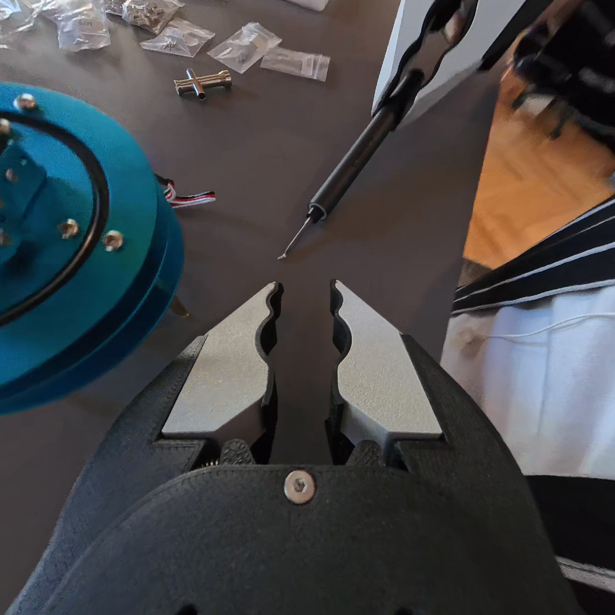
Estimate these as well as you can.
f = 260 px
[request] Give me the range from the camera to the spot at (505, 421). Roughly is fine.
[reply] 16 cm
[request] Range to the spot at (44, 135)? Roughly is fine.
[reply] 9 cm
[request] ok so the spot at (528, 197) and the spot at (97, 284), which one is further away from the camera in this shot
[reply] The spot at (528, 197)
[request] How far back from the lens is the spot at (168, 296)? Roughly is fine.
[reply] 11 cm
